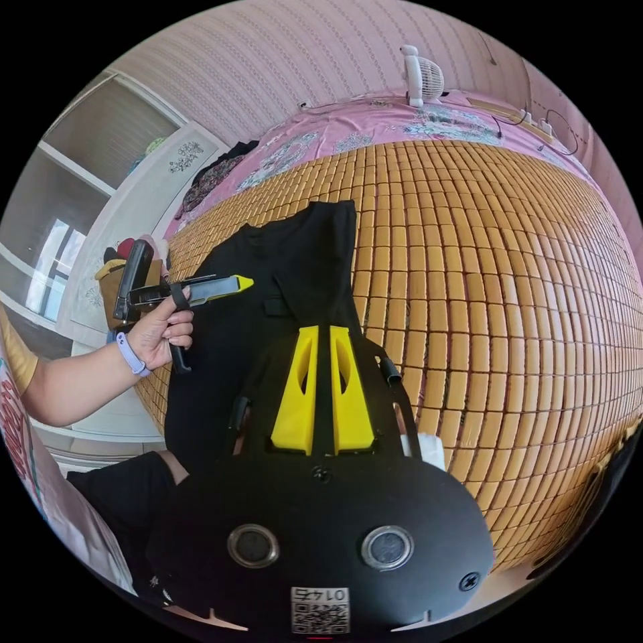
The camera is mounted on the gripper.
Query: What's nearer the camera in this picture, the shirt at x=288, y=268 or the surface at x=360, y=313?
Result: Pretty sure it's the surface at x=360, y=313.
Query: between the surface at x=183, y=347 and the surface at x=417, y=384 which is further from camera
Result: The more distant is the surface at x=183, y=347.
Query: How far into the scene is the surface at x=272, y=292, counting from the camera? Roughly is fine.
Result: I'd say 29 centimeters.
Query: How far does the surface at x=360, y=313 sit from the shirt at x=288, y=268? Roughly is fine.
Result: About 15 centimeters, straight-line.
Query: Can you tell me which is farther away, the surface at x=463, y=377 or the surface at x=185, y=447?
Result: The surface at x=185, y=447, it's more distant.
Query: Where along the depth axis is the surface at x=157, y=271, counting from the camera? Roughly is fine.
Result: The depth is 49 centimeters.
